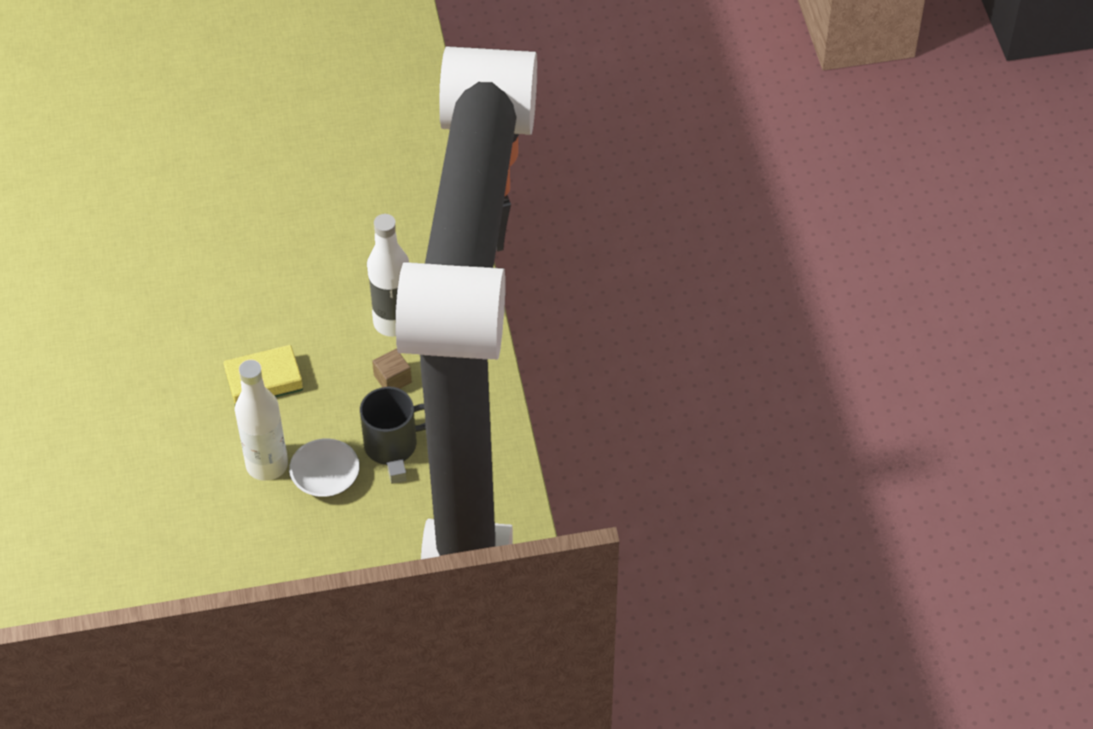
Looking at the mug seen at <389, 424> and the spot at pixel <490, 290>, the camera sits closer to the spot at pixel <490, 290>.
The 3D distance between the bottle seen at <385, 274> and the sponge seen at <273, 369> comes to 0.7 feet.
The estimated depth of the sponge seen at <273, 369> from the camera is 11.3 feet.
